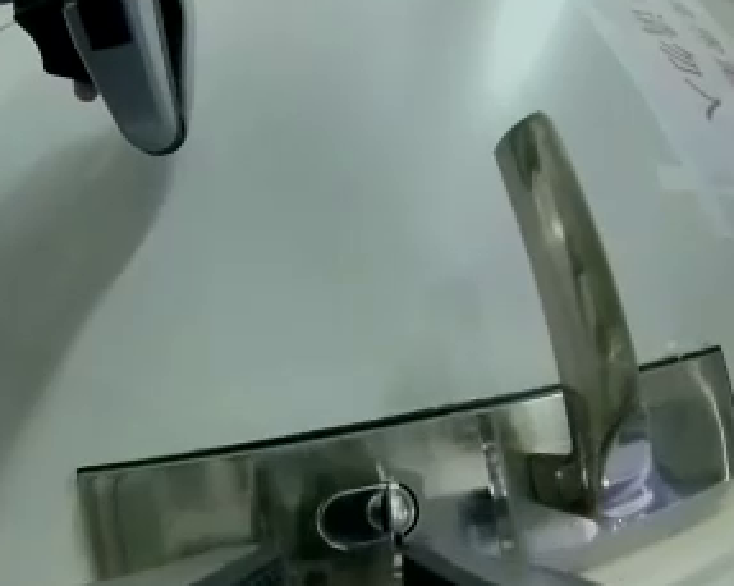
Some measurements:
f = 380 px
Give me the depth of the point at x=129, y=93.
14.5 centimeters.

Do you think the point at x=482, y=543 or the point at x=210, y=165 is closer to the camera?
That would be the point at x=482, y=543.

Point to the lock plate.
x=185, y=497

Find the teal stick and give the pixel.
I can't answer that: there isn't a teal stick in the photo.

